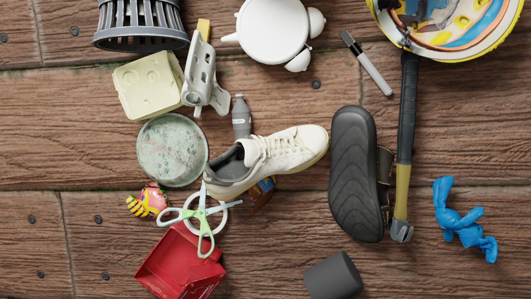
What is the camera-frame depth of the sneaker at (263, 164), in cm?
66.9
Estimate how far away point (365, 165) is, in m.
0.653
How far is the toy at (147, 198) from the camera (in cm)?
78.4
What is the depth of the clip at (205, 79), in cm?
67.9
